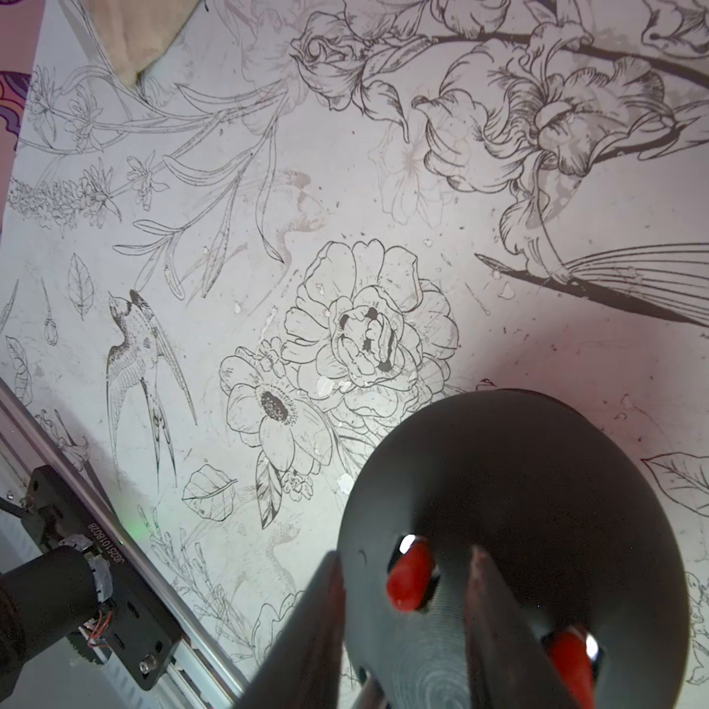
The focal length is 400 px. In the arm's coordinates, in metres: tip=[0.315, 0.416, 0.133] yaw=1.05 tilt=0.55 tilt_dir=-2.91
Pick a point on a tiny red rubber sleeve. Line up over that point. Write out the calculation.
Tiny red rubber sleeve: pixel (409, 579)
Where the gripper would land: (405, 575)
Error right in the image ≈ 0.003 m
Error up in the image ≈ 0.003 m
Image right, in the arm's axes = (cos(yaw), sin(yaw)) = (cos(1.05), sin(1.05)) = (0.498, 0.867)
Image up, in the arm's axes = (-sin(yaw), cos(yaw)) = (-0.867, 0.498)
Move = error right * image right + error up * image up = 0.003 * (0.498, 0.867) + 0.003 * (-0.867, 0.498) = (-0.001, 0.004) m
New position = tip + move = (0.315, 0.416) + (-0.001, 0.004) = (0.314, 0.420) m
Length of the move = sqrt((-0.001)^2 + 0.004^2) = 0.004 m
Already lined up (within 0.02 m)? 0.004 < 0.02, so yes
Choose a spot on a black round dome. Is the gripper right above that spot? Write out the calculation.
Black round dome: pixel (552, 478)
Where the gripper would land: (405, 575)
Error right in the image ≈ 0.032 m
Error up in the image ≈ 0.017 m
Image right, in the arm's axes = (cos(yaw), sin(yaw)) = (cos(1.05), sin(1.05)) = (0.498, 0.867)
Image up, in the arm's axes = (-sin(yaw), cos(yaw)) = (-0.867, 0.498)
Move = error right * image right + error up * image up = 0.032 * (0.498, 0.867) + 0.017 * (-0.867, 0.498) = (0.001, 0.036) m
New position = tip + move = (0.315, 0.416) + (0.001, 0.036) = (0.316, 0.452) m
Length of the move = sqrt(0.001^2 + 0.036^2) = 0.036 m
Lined up (within 0.02 m)? 0.036 >= 0.02, so no
